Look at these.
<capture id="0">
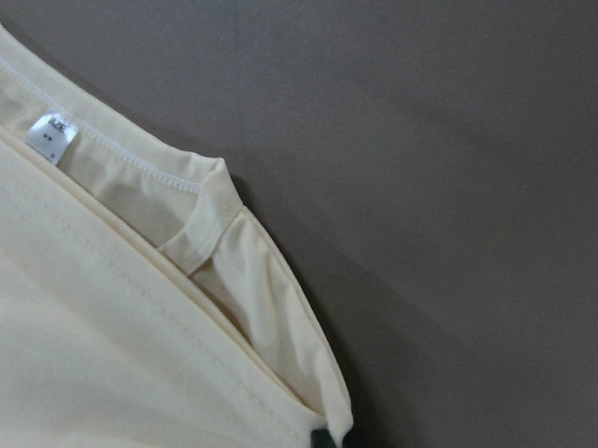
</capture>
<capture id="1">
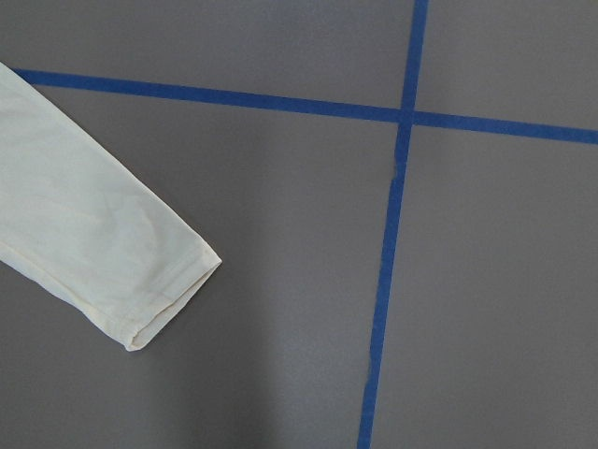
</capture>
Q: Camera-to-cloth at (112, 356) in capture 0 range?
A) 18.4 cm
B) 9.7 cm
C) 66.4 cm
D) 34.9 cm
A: A) 18.4 cm
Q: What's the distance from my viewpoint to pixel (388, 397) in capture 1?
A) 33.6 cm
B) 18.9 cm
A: A) 33.6 cm
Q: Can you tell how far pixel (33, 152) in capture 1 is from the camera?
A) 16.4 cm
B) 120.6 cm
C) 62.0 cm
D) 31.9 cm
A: D) 31.9 cm
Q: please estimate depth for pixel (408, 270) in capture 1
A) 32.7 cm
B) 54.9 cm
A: A) 32.7 cm
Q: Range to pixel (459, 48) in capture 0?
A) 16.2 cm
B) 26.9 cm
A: A) 16.2 cm
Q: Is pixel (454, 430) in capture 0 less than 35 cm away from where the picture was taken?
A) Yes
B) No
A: A) Yes
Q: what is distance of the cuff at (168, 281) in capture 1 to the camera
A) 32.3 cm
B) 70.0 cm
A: A) 32.3 cm
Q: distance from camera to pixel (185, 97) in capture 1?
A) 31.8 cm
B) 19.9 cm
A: A) 31.8 cm
